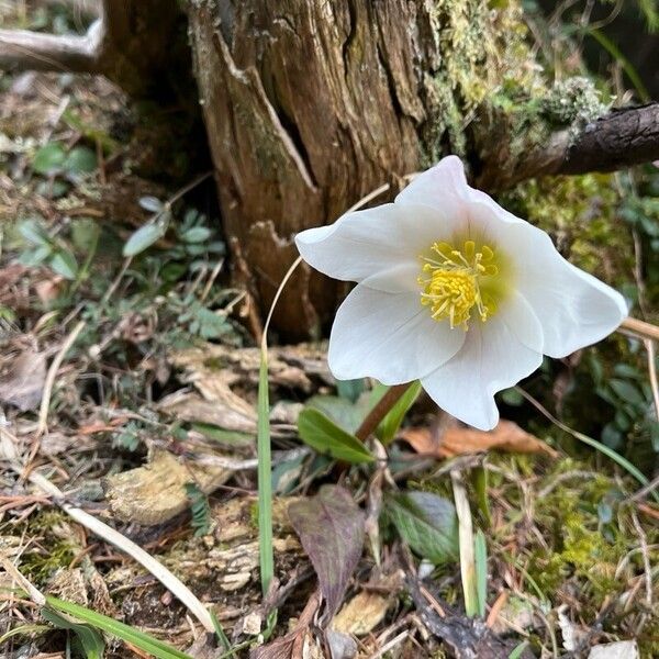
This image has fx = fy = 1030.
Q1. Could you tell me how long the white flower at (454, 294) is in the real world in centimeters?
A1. 6.9 centimetres

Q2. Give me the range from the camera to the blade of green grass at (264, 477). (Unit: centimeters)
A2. 23.4 centimetres

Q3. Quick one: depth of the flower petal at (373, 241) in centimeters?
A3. 22.2 centimetres

